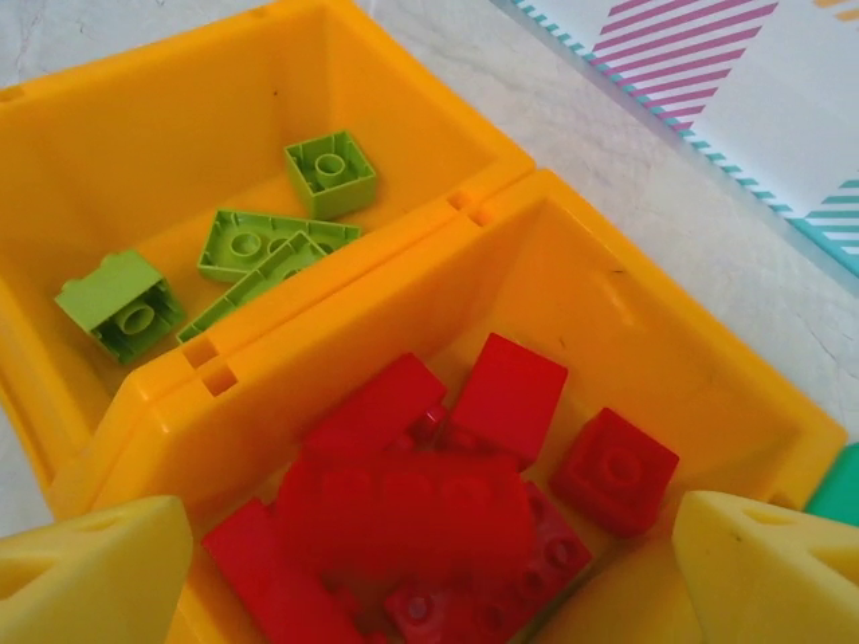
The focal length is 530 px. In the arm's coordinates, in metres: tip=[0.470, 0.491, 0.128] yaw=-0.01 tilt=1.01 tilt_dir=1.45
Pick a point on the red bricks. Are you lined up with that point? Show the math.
Red bricks: pixel (403, 510)
Where the gripper would land if lowered vertically: (391, 569)
Error right in the image ≈ 0.003 m
Error up in the image ≈ 0.016 m
Image right, in the arm's axes = (cos(yaw), sin(yaw)) = (cos(-0.01), sin(-0.01)) = (1.000, -0.010)
Image up, in the arm's axes = (-sin(yaw), cos(yaw)) = (0.010, 1.000)
Move = error right · image right + error up · image up = 0.003 · (1.000, -0.010) + 0.016 · (0.010, 1.000) = (0.003, 0.016) m
Goal = tip + move = (0.470, 0.491) + (0.003, 0.016) = (0.473, 0.507) m
Length of the move = √(0.003² + 0.016²) = 0.016 m
Lined up (within 0.02 m)? 0.016 < 0.02, so yes
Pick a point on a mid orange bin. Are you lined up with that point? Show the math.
Mid orange bin: pixel (644, 289)
Where the gripper would land if lowered vertically: (391, 569)
Error right in the image ≈ 0.071 m
Error up in the image ≈ 0.074 m
Image right, in the arm's axes = (cos(yaw), sin(yaw)) = (cos(-0.01), sin(-0.01)) = (1.000, -0.010)
Image up, in the arm's axes = (-sin(yaw), cos(yaw)) = (0.010, 1.000)
Move = error right · image right + error up · image up = 0.071 · (1.000, -0.010) + 0.074 · (0.010, 1.000) = (0.072, 0.073) m
Goal = tip + move = (0.470, 0.491) + (0.072, 0.073) = (0.542, 0.564) m
Length of the move = √(0.072² + 0.073²) = 0.103 m
Lined up (within 0.02 m)? 0.103 ≥ 0.02, so no
